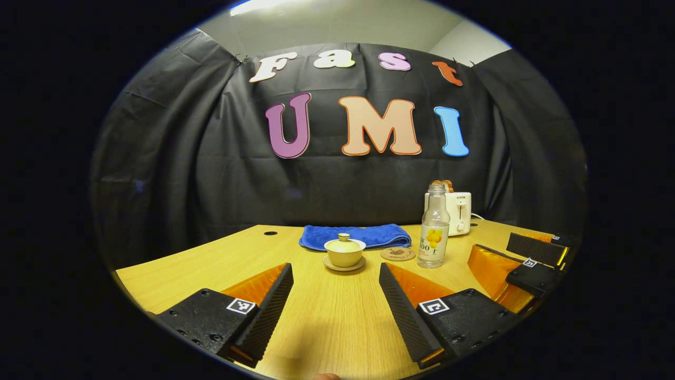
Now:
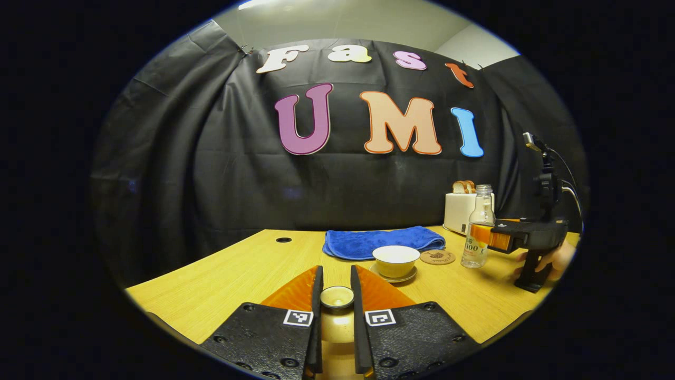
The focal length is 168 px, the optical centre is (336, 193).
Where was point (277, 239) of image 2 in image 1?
[265, 233]
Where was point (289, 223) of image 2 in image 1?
[279, 219]
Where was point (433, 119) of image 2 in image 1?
[413, 119]
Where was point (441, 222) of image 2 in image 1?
[420, 221]
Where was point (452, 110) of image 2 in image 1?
[436, 109]
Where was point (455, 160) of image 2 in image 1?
[437, 160]
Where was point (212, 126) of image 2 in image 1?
[211, 133]
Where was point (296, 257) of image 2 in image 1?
[274, 247]
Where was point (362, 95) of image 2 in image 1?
[341, 101]
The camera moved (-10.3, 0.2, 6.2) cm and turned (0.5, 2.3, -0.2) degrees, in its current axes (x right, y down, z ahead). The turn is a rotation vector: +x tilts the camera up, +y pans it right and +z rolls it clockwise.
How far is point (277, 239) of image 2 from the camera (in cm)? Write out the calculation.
Same point in image 1: (265, 233)
Lens distortion: too large to triangulate
Depth: about 53.0 cm
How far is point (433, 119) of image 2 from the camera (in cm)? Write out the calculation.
Same point in image 1: (413, 119)
Lens distortion: too large to triangulate
Depth: about 59.2 cm
